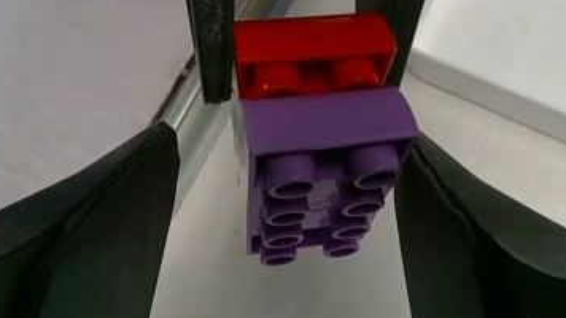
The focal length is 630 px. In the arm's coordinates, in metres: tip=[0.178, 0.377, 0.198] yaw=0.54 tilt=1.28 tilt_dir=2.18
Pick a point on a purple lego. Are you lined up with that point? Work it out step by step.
Purple lego: at (323, 156)
Going straight down, the gripper lands at: (284, 138)
Error right in the image ≈ 0.014 m
Error up in the image ≈ -0.011 m
Image right, in the arm's axes = (cos(yaw), sin(yaw)) = (cos(0.54), sin(0.54)) = (0.858, 0.514)
Image up, in the arm's axes = (-sin(yaw), cos(yaw)) = (-0.514, 0.858)
Move = error right × image right + error up × image up = 0.014 × (0.858, 0.514) + (-0.011) × (-0.514, 0.858) = (0.018, -0.002) m
Target = tip + move = (0.178, 0.377) + (0.018, -0.002) = (0.196, 0.375) m
Length of the move = √(0.018² + (-0.002)²) = 0.018 m
Lined up (within 0.02 m)? 0.018 < 0.02, so yes
